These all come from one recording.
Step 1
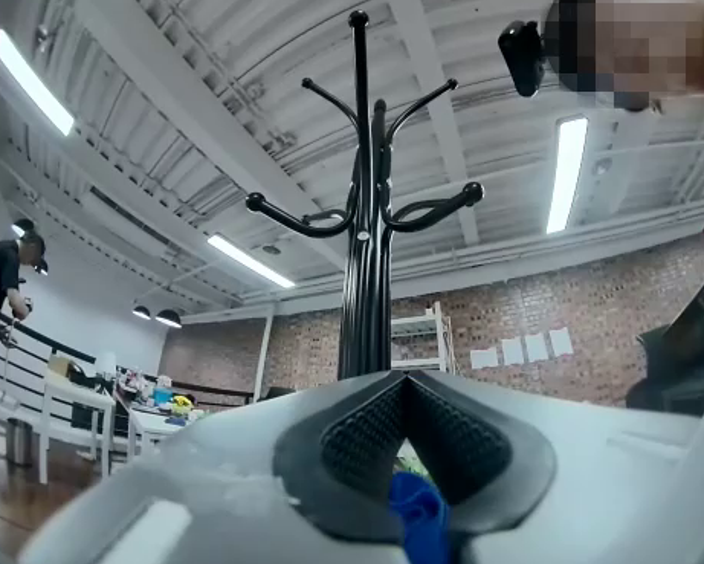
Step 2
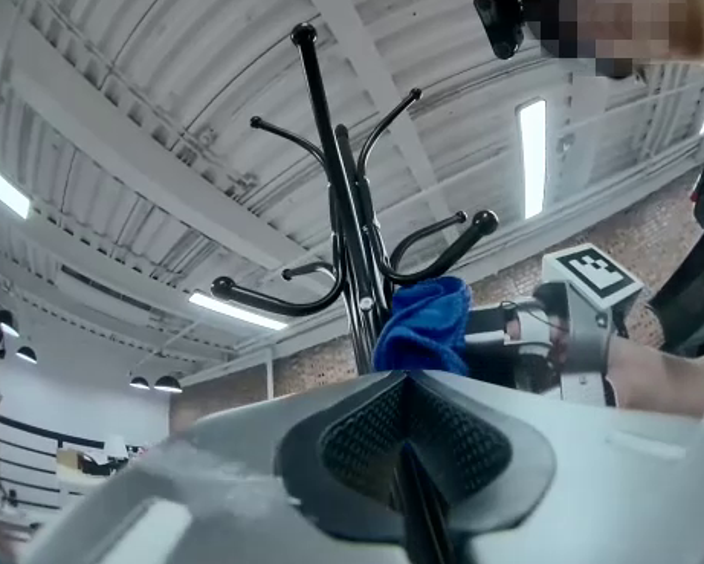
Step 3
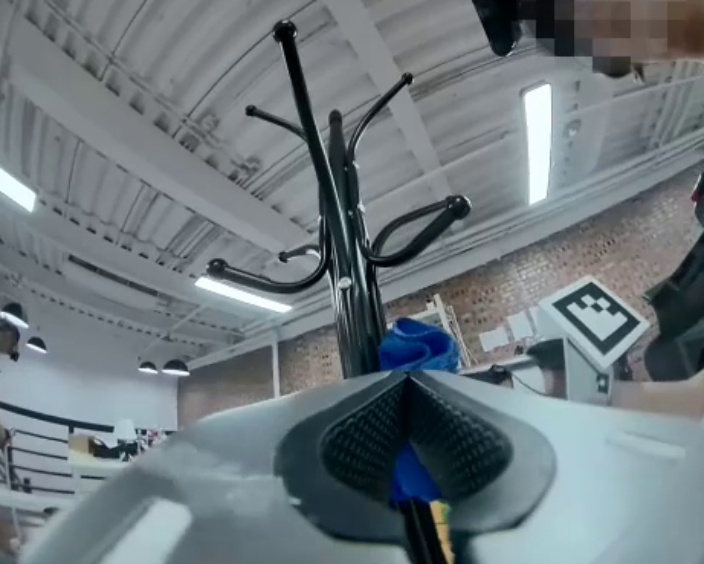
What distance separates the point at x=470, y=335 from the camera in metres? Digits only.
2.42
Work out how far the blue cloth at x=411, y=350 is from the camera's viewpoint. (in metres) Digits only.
0.17
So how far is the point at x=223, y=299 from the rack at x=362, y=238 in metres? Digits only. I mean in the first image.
5.40
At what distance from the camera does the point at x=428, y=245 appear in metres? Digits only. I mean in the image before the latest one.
2.78
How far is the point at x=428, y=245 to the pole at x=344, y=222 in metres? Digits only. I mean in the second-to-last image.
2.77
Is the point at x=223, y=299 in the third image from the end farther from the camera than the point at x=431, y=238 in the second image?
Yes.
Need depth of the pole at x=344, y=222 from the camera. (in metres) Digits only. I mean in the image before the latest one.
0.21
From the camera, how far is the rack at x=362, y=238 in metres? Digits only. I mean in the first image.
0.24
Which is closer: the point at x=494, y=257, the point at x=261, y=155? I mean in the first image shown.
point at x=261, y=155
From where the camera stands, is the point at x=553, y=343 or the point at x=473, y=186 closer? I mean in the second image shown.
point at x=553, y=343
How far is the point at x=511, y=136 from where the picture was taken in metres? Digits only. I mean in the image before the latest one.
1.51
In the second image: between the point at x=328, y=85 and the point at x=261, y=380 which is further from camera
point at x=261, y=380
